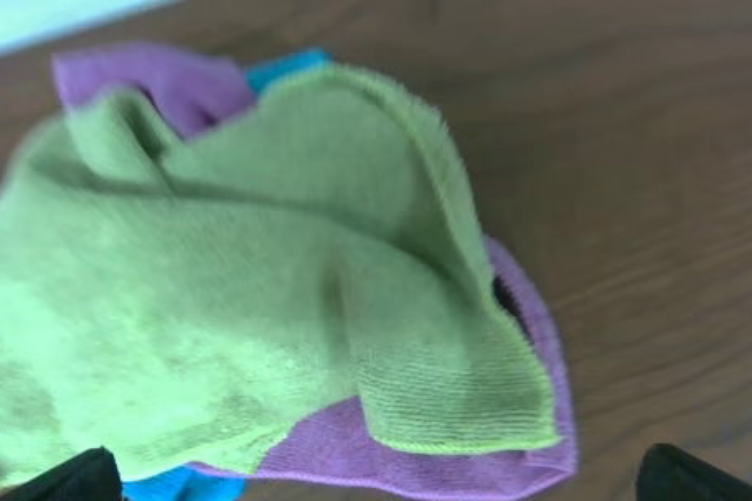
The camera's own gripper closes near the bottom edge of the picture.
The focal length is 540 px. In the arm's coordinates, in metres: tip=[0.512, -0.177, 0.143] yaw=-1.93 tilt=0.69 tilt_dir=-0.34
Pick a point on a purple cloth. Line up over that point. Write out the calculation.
Purple cloth: at (195, 84)
Where the gripper would land: (377, 459)
Offset right in the image ≈ -0.061 m
Offset up in the image ≈ 0.125 m
Image right, in the arm's axes = (cos(yaw), sin(yaw)) = (cos(-1.93), sin(-1.93)) = (-0.352, -0.936)
Image up, in the arm's axes = (-sin(yaw), cos(yaw)) = (0.936, -0.352)
Move = offset right * image right + offset up * image up = -0.061 * (-0.352, -0.936) + 0.125 * (0.936, -0.352) = (0.138, 0.013) m
Target = tip + move = (0.512, -0.177) + (0.138, 0.013) = (0.650, -0.164) m
Distance to move = sqrt(0.138^2 + 0.013^2) = 0.139 m
Lined up to begin with (within 0.02 m)? 0.139 >= 0.02, so no
